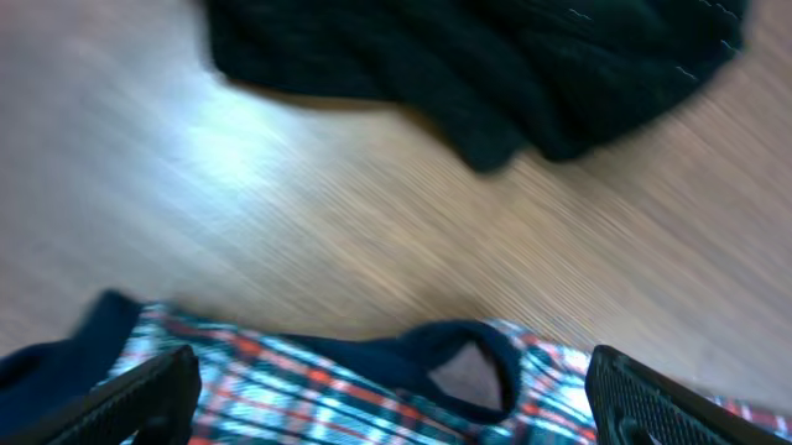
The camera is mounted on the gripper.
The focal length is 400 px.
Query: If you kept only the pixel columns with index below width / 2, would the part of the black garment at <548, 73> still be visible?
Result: no
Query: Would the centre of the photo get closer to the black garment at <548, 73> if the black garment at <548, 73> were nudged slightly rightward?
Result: no
